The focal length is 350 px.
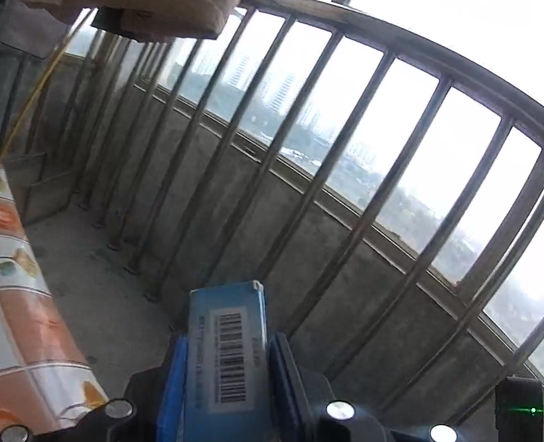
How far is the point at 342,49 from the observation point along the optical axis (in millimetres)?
754

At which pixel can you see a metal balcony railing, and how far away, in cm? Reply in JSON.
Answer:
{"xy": [416, 135], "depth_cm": 65.1}

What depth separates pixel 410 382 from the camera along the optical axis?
0.642 m

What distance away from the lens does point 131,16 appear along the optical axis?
0.762m

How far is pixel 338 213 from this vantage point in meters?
0.828

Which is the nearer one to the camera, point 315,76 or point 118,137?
point 315,76

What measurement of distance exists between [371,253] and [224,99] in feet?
1.910

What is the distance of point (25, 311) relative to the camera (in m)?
0.253

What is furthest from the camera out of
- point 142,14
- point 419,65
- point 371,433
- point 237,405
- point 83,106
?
point 83,106

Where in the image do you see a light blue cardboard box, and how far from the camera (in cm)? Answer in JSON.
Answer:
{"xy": [227, 362], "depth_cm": 10.2}

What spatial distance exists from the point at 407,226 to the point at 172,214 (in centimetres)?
71.0

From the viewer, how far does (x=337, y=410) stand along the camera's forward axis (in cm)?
7.4

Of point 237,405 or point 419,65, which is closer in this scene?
point 237,405

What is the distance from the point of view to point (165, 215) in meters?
1.089

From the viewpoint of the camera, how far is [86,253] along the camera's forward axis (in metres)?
1.071

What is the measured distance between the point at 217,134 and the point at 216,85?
0.508 feet

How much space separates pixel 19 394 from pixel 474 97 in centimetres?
81.4

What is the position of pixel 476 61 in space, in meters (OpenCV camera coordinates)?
(0.412, -0.324, 0.546)

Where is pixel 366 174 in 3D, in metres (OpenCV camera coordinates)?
(0.207, -0.103, 0.734)
